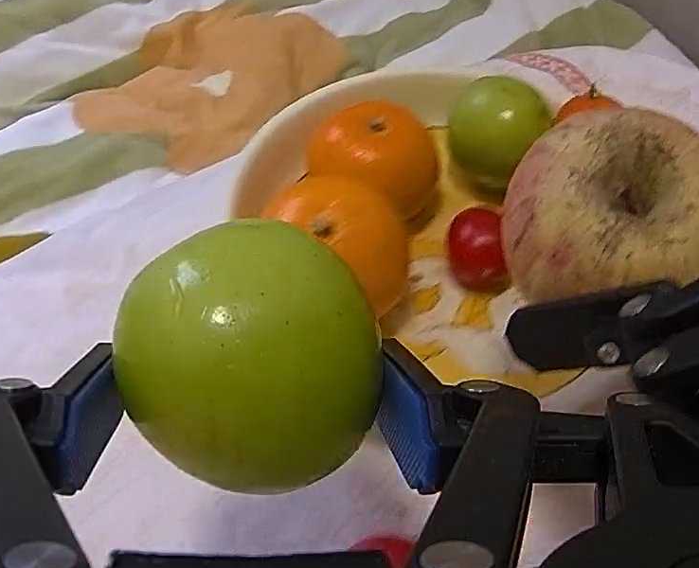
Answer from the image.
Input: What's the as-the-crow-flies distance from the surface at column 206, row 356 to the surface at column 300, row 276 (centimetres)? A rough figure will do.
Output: Around 2 cm.
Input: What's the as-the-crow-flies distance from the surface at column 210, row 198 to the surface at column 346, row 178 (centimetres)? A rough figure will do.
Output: Around 8 cm.
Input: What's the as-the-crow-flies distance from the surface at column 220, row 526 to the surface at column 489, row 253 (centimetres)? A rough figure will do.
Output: Around 15 cm.
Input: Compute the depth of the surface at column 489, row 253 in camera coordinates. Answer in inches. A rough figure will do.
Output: Approximately 11 in.
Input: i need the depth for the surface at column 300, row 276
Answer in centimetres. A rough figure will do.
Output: The depth is 13 cm.
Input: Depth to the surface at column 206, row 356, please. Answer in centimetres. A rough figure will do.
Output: 12 cm, roughly.
